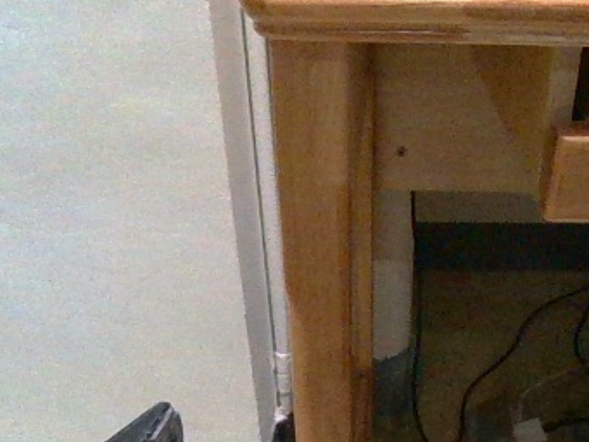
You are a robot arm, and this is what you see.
1. Has the desk located at x=567, y=2 got more than 0.7 meters of space between it and the camera? Reply YES or NO.
NO
2. In terms of depth, which comes first from the camera: the surface at x=166, y=380 or the surface at x=66, y=76? Answer in a sentence.
Between the surface at x=166, y=380 and the surface at x=66, y=76, the one that comes first in depth is the surface at x=66, y=76.
3. Roughly how far is the desk located at x=567, y=2 from the surface at x=401, y=389 in the actual scene? Answer in a sentence.
Measured point to point, the desk located at x=567, y=2 and the surface at x=401, y=389 are 0.872 meters apart.
4. What is the distance between the camera and the surface at x=586, y=4? Answer in a sentence.
Seen from the camera, the surface at x=586, y=4 lies at a depth of 0.285 meters.
5. Straight-line distance, the surface at x=166, y=380 to the surface at x=356, y=9? Answer in a sentence.
A string stretched from the surface at x=166, y=380 to the surface at x=356, y=9 would measure 0.611 meters.
6. 0.77 meters: is the surface at x=401, y=389 farther than that from the camera? Reply YES or NO.
YES
